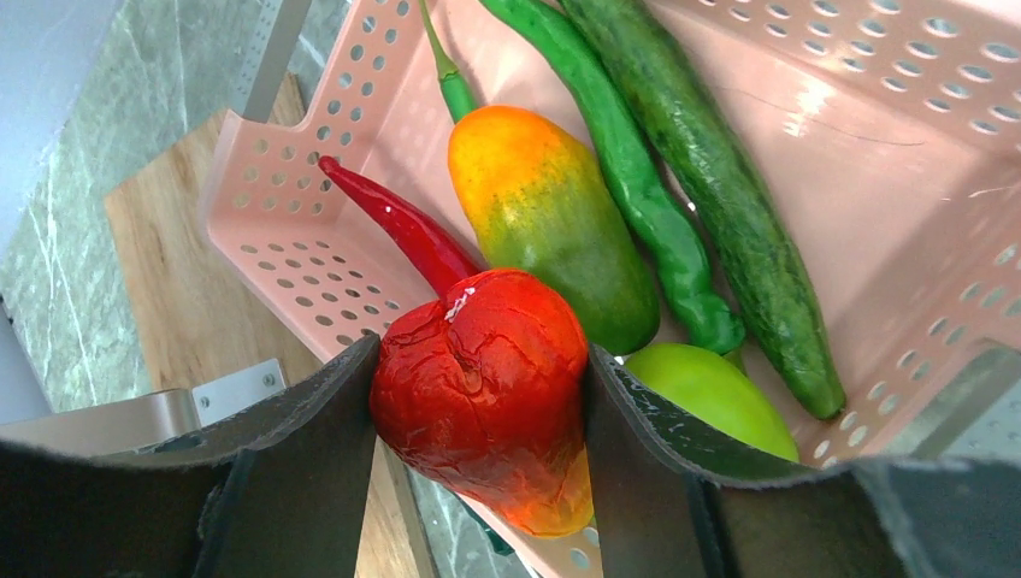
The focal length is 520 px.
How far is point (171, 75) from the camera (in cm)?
38.7
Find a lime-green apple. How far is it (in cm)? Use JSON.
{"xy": [710, 397], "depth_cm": 17.0}
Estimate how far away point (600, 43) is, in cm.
21.6
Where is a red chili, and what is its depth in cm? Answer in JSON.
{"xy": [397, 223], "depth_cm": 26.4}
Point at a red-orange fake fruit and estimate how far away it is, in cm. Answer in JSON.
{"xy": [482, 385], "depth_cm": 11.3}
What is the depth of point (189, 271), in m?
0.376
